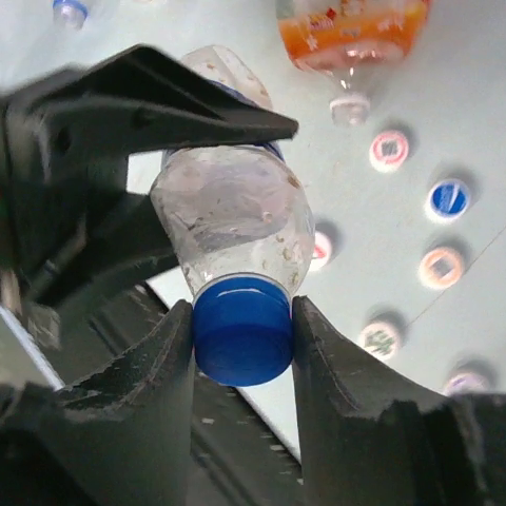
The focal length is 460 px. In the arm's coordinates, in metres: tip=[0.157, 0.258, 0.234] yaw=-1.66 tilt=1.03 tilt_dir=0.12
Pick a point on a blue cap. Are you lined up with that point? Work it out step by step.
Blue cap: at (240, 310)
Going straight down, the gripper lands at: (244, 308)
Gap right in the image ≈ 0.009 m
Gap up in the image ≈ 0.000 m
Image right, in the arm's axes = (cos(yaw), sin(yaw)) = (cos(-1.66), sin(-1.66)) = (-0.089, -0.996)
Image up, in the arm's axes = (-sin(yaw), cos(yaw)) = (0.996, -0.089)
Move = gap right × image right + gap up × image up = 0.009 × (-0.089, -0.996) + 0.000 × (0.996, -0.089) = (-0.001, -0.009) m
New position = tip + move = (0.157, 0.258) + (-0.001, -0.009) = (0.156, 0.249) m
Length of the move = √((-0.001)² + (-0.009)²) = 0.009 m
Lined up (within 0.02 m)? 0.009 < 0.02, so yes
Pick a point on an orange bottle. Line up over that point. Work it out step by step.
Orange bottle: at (346, 36)
Going straight down, the gripper lands at: (244, 308)
Gap right in the image ≈ 0.017 m
Gap up in the image ≈ 0.202 m
Image right, in the arm's axes = (cos(yaw), sin(yaw)) = (cos(-1.66), sin(-1.66)) = (-0.089, -0.996)
Image up, in the arm's axes = (-sin(yaw), cos(yaw)) = (0.996, -0.089)
Move = gap right × image right + gap up × image up = 0.017 × (-0.089, -0.996) + 0.202 × (0.996, -0.089) = (0.200, -0.035) m
New position = tip + move = (0.157, 0.258) + (0.200, -0.035) = (0.357, 0.223) m
Length of the move = √(0.200² + (-0.035)²) = 0.203 m
Lined up already (within 0.02 m)? 0.203 ≥ 0.02, so no
